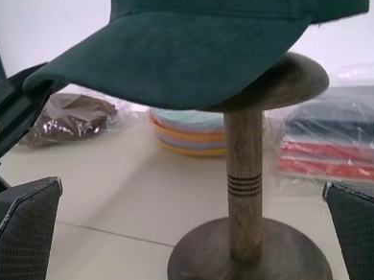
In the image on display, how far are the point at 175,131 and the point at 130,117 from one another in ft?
0.838

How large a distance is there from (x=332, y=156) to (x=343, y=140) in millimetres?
30

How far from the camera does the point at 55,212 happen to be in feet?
0.309

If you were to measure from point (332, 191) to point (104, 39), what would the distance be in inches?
7.37

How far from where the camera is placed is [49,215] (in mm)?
88

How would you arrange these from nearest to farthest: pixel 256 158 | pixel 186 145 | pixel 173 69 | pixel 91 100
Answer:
1. pixel 173 69
2. pixel 256 158
3. pixel 186 145
4. pixel 91 100

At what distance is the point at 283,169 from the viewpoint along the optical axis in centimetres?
51.5

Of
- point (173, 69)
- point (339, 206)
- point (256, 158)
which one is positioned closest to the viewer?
point (339, 206)

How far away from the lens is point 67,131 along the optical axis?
0.677m

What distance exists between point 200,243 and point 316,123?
254 millimetres

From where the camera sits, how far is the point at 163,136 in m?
0.599

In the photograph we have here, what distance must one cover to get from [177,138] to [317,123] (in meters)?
0.198

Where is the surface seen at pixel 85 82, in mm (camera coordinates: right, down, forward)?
(-58, -34, 217)

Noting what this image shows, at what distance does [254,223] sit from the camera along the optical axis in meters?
0.350

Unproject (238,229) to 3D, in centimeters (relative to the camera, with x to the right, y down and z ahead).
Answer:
(4.7, 8.4, 35.7)

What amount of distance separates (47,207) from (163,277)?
0.321 meters

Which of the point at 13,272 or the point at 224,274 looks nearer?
the point at 13,272

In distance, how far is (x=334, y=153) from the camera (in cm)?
50.7

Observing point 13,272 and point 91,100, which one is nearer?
point 13,272

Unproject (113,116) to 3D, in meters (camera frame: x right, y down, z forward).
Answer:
(-0.145, -0.046, 0.742)

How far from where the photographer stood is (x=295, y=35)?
8.81 inches

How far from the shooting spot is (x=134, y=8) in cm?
26.3

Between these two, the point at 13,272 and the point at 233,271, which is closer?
the point at 13,272
